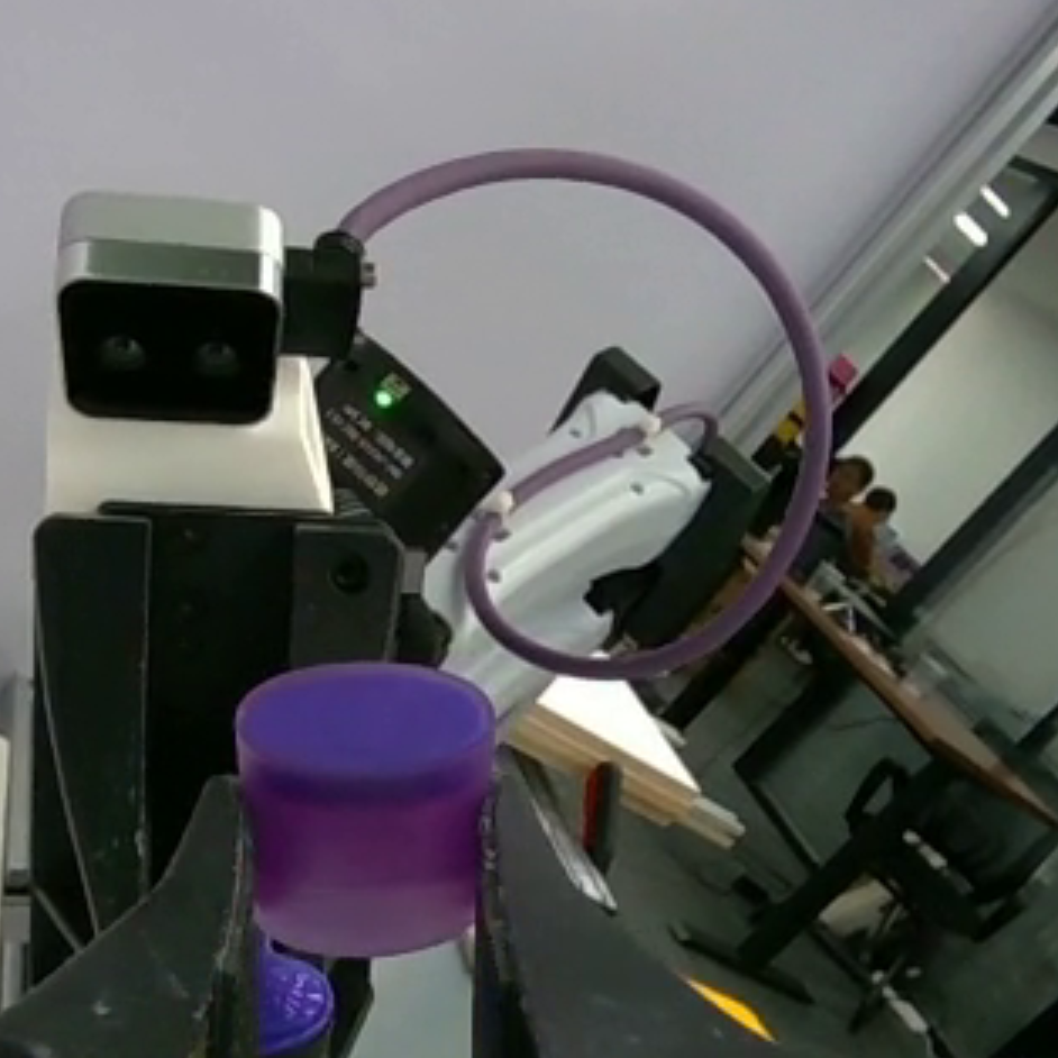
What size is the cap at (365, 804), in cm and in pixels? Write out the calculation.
True size: about 3.0 cm
Endpoints: (365, 662), (365, 958)
Apparent size = 958 - 662 = 296 px
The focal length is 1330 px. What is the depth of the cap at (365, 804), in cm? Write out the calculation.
Distance = focal length * true size / apparent size = 1330 * 3.0 / 296 = 13.5 cm
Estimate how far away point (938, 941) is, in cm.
443.8
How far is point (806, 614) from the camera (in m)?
3.786
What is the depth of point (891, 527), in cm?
522.8
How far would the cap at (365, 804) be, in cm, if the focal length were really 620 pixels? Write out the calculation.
Distance = focal length * true size / apparent size = 620 * 3.0 / 296 = 6.3 cm
